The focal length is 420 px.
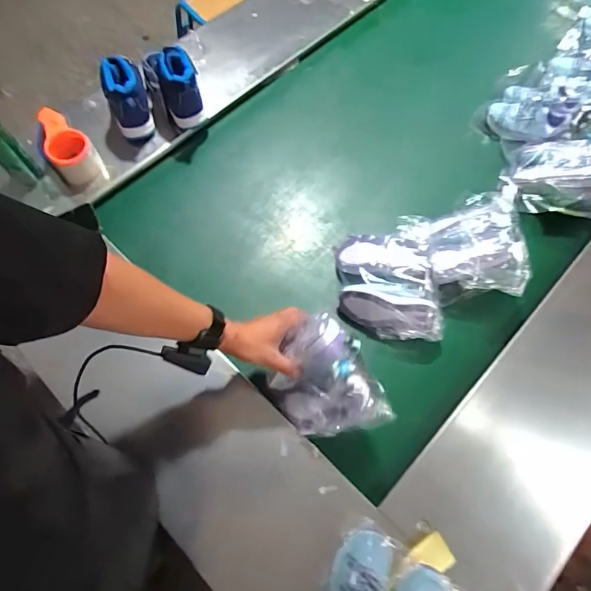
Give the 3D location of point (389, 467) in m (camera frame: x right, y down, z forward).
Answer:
(0.156, 0.286, 0.693)

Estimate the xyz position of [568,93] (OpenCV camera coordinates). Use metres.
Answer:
(0.623, -0.462, 0.950)

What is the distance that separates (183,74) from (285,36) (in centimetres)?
38.5

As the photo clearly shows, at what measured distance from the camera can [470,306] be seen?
0.792 m

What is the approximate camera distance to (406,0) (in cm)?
117.8

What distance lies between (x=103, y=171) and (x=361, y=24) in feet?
2.583

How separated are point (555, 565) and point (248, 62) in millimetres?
1158

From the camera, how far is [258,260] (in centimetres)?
84.2

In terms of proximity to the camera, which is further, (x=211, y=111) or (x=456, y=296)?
(x=211, y=111)

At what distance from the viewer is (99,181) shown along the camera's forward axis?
875 millimetres

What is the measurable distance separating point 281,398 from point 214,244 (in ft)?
1.133

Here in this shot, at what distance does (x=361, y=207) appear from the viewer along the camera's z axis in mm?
889

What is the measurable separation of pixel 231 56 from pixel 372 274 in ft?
2.218

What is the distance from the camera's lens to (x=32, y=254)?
364 millimetres

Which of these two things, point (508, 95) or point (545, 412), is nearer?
point (545, 412)

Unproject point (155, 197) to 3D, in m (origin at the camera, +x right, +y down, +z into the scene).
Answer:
(-0.293, -0.204, 0.871)

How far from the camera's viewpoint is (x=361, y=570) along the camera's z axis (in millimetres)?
566

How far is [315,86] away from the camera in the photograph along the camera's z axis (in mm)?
1055

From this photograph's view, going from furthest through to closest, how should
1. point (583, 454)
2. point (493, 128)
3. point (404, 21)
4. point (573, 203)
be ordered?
1. point (404, 21)
2. point (493, 128)
3. point (573, 203)
4. point (583, 454)

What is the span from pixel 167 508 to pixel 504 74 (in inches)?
46.22

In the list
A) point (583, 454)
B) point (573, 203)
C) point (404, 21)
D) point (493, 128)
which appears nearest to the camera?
point (583, 454)

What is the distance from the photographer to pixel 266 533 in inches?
25.05

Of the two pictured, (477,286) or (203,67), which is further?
(203,67)
